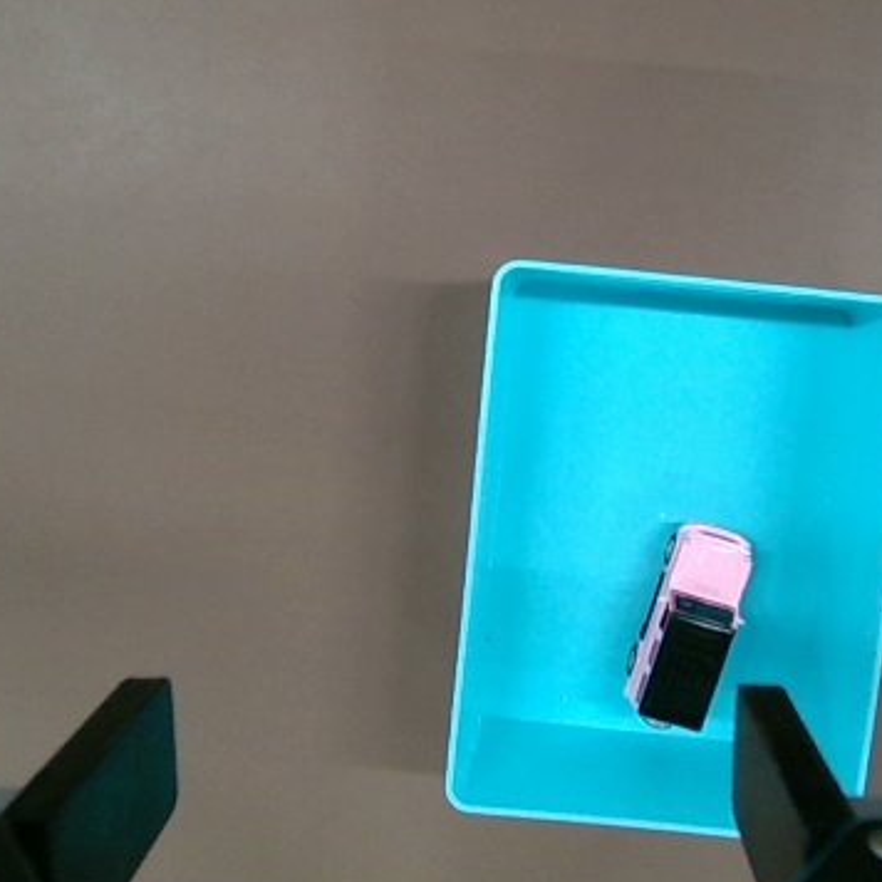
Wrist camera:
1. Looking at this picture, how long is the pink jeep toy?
12.5 cm
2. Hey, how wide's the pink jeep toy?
5.1 cm
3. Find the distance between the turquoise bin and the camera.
62.8 cm
